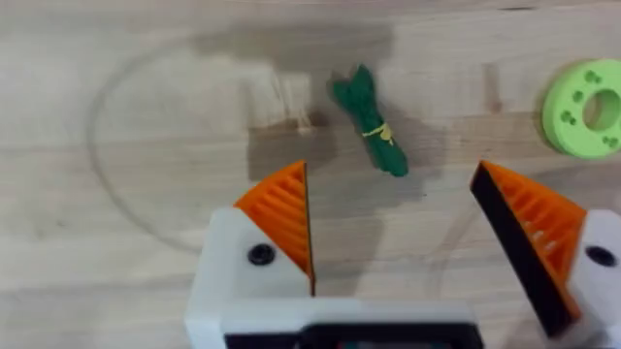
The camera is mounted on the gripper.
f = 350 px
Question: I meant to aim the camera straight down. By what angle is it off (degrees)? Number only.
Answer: 7

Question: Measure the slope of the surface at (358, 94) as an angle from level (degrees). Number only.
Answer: 7

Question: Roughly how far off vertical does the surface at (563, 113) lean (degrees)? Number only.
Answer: 70

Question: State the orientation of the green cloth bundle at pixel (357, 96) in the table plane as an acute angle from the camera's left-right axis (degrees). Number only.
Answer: 58

